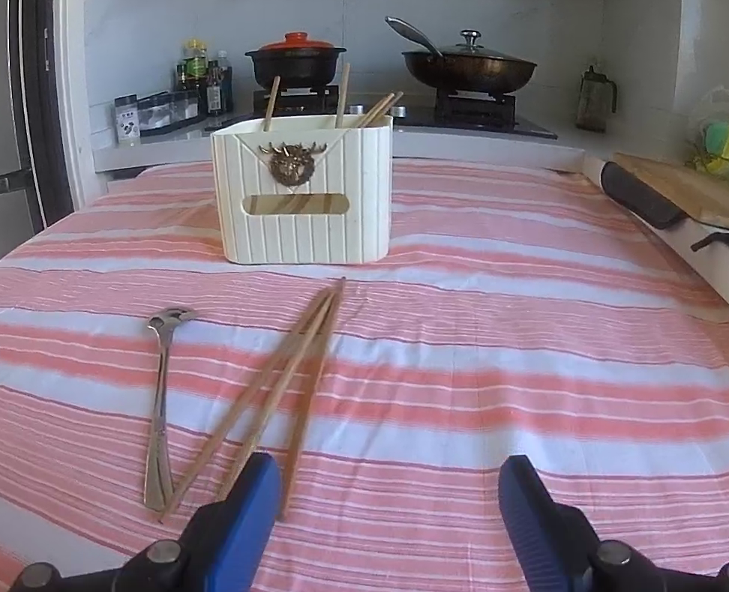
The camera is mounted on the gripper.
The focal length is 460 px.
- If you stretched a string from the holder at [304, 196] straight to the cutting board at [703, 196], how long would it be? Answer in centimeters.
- I'd say 46.8 cm.
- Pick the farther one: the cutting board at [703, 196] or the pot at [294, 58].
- That would be the pot.
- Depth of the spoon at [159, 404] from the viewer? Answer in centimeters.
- Approximately 25.3 cm.
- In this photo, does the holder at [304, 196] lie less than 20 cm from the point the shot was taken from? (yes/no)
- No
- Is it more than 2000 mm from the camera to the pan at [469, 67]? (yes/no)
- No
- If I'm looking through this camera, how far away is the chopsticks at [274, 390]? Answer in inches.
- The camera is 10.3 in from the chopsticks at [274, 390].
